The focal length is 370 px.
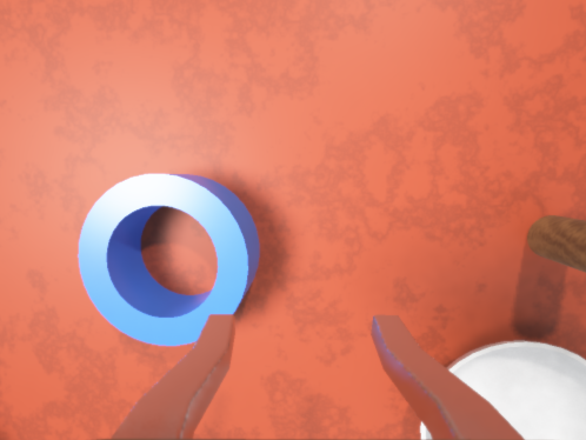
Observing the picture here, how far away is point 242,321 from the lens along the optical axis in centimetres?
29.1

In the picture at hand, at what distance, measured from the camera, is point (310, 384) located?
293 millimetres

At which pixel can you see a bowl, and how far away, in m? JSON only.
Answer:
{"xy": [545, 393], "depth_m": 0.278}

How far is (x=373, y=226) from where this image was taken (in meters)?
0.275

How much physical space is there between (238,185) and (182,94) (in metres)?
0.078

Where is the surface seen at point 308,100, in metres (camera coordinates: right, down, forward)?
(0.011, -0.085, 0.267)

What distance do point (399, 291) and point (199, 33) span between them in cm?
23.8

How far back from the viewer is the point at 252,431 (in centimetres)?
30.1

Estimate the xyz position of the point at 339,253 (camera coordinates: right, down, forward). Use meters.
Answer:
(0.035, 0.025, 0.279)

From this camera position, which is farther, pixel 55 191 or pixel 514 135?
pixel 55 191

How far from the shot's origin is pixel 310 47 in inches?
10.36

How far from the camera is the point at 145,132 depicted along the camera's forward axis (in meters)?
0.278

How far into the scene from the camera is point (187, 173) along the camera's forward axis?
279 mm

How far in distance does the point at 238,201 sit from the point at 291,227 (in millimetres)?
44

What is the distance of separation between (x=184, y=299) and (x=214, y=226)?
3.21 inches

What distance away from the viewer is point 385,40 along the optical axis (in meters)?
0.260
